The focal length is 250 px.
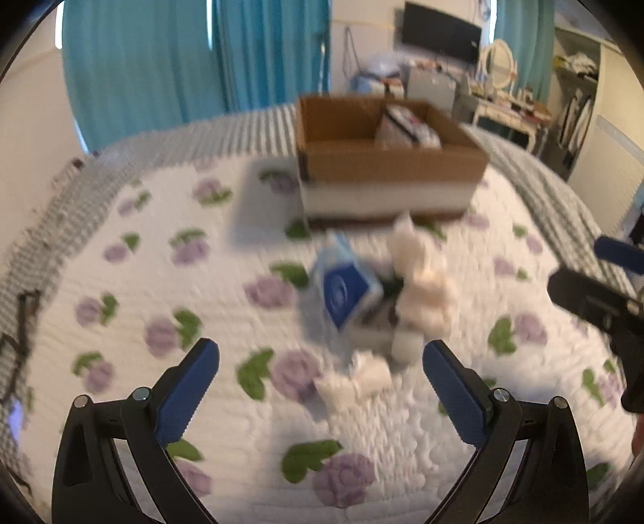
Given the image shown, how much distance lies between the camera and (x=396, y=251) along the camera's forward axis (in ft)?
0.58

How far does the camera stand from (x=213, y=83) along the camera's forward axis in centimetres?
143.2

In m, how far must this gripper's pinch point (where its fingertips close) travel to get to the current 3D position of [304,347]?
0.09

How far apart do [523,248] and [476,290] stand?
0.15 metres

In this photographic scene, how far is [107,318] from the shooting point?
0.21 m

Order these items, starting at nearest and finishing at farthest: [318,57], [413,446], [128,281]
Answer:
1. [413,446]
2. [128,281]
3. [318,57]

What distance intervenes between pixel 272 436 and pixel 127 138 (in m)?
0.92

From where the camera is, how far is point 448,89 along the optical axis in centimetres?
128.1

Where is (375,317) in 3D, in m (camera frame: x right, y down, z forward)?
(0.046, 0.038, 0.198)

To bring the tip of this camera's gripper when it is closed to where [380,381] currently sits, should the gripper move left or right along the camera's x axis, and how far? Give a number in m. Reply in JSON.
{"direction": "right", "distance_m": 0.046}

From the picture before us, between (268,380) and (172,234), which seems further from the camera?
(172,234)

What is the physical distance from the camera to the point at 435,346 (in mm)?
101

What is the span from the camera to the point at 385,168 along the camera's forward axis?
221 millimetres

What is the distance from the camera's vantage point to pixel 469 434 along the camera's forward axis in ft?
0.20

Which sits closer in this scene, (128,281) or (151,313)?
(151,313)

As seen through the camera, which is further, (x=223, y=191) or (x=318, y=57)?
(x=318, y=57)

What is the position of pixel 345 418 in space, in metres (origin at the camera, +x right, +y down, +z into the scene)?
(0.020, 0.114, 0.169)

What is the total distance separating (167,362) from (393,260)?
0.22 meters

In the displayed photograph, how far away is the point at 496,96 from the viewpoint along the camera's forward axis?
129.8 centimetres

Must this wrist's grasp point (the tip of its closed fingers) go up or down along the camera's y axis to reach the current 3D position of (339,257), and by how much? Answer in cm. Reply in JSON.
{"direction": "up", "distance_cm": 4.6}

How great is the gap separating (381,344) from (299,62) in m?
2.23

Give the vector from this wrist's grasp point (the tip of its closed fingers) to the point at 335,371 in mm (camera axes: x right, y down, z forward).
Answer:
(13, 48, 64)

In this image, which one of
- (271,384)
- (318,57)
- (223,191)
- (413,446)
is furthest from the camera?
(318,57)

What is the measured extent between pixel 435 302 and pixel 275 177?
0.945 feet

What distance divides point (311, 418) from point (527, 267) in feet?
1.07

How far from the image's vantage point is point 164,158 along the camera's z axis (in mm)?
411

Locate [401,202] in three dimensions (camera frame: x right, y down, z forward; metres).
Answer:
(0.092, -0.076, 0.258)
